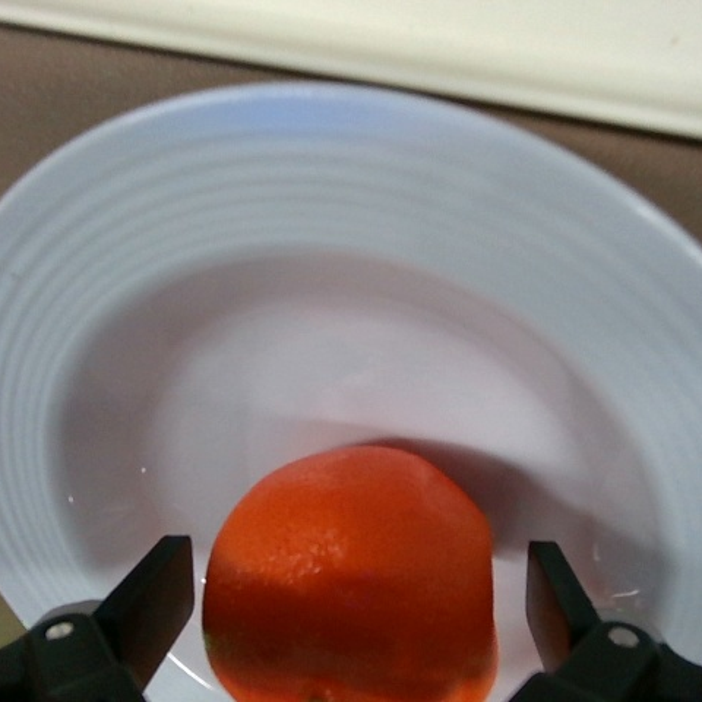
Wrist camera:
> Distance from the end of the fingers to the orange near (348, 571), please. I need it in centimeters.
Roughly 5.3 cm
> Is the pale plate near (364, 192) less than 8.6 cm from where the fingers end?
No
